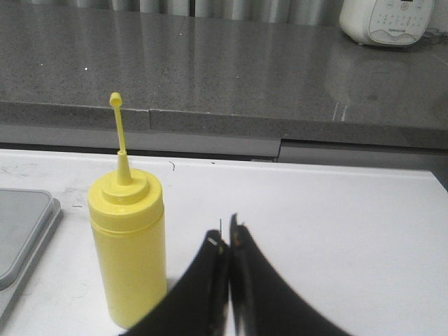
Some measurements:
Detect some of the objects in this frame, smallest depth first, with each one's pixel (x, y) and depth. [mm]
- yellow squeeze bottle: [126, 206]; 276 mm
- gray metal tray: [29, 219]; 422 mm

